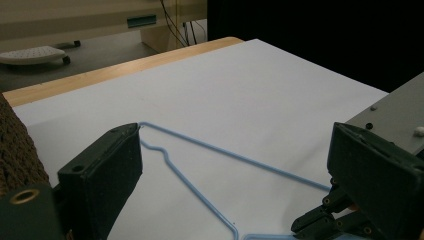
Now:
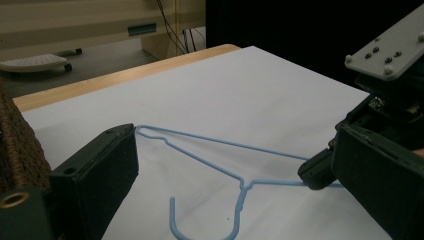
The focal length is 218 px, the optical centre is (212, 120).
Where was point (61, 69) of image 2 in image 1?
[59, 62]
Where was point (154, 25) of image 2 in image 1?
[154, 17]
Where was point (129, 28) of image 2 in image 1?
[128, 20]
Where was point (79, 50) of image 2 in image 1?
[77, 42]
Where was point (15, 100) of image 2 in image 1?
[7, 94]
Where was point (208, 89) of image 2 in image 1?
[211, 83]
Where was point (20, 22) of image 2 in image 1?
[15, 12]
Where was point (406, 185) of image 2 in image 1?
on the gripper
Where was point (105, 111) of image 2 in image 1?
[103, 106]
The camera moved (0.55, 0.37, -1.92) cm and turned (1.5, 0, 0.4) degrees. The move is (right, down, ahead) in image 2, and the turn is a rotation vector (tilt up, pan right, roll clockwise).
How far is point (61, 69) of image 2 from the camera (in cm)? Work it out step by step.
In image 1: (59, 62)
Lens distortion: small
With the camera's turn undone = (59, 62) rotated by (-1.5, 0, -0.4) degrees = (60, 69)
Shift in x = 60 - 61 = -1 px, too small to triangulate
Estimated depth ~ 164.9 cm
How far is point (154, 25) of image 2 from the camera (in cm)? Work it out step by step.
In image 1: (154, 17)
Lens distortion: small
With the camera's turn undone = (154, 17) rotated by (-1.5, 0, -0.4) degrees = (154, 24)
Shift in y = 24 - 25 = -1 px, too small to triangulate
Estimated depth ~ 153.7 cm
